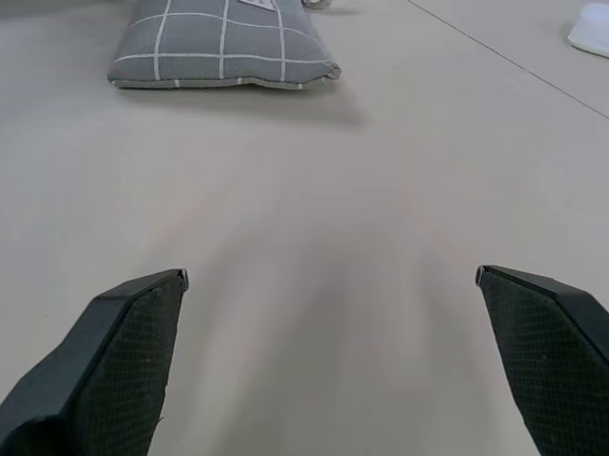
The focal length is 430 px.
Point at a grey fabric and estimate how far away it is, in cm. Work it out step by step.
Pixel: (181, 43)
Edge pixels: (121, 44), (322, 44)
Size in the image = 322 - 121 = 201 px
Physical size ≈ 10.7 cm
Distance from the camera = focal length × physical size / size in the image = 430 × 10.7 / 201 = 22.9 cm
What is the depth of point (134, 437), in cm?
7.0
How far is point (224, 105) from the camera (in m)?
0.23
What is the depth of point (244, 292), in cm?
14.8
